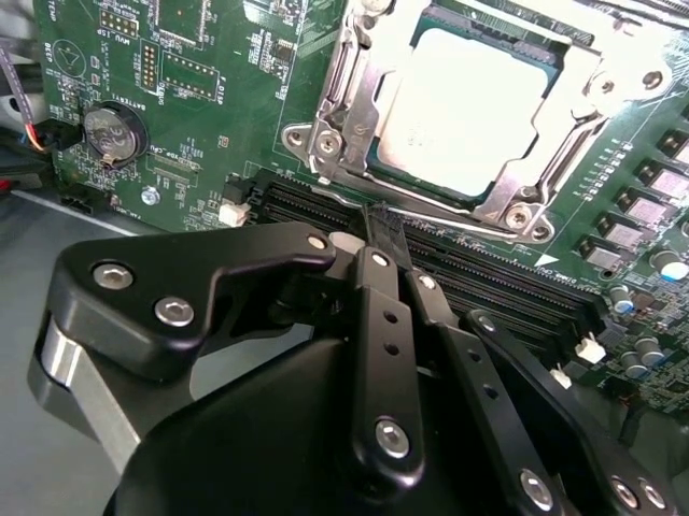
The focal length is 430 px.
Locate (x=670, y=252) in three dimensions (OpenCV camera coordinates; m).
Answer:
(0.114, -0.001, 0.147)

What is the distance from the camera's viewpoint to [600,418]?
0.185m

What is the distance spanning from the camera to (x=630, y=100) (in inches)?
4.83

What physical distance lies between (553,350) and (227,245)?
14.2 cm

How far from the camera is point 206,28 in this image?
0.441 ft

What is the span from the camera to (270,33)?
0.431 feet

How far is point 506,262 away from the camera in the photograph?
16.3 centimetres

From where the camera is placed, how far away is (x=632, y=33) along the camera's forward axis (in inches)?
4.45

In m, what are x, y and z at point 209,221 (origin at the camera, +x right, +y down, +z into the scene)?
(-0.056, -0.014, 0.179)

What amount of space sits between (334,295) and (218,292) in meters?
0.036

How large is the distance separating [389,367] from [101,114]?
0.139 meters

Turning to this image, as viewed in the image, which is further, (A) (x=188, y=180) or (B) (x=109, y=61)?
(A) (x=188, y=180)

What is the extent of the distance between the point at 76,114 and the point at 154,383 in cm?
13.7

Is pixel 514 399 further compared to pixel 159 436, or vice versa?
pixel 514 399

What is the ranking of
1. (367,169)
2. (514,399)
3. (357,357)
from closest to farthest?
(357,357), (514,399), (367,169)

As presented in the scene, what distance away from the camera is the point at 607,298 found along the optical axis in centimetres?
16.2

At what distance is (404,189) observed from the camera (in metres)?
0.147

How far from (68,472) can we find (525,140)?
15.9 cm

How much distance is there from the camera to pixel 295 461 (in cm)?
6.4

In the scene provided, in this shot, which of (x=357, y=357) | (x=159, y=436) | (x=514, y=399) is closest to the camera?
(x=159, y=436)

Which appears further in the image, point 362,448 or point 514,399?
point 514,399

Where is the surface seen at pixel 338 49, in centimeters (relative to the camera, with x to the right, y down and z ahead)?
(-0.1, -6.1, 12.5)

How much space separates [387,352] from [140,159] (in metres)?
0.135
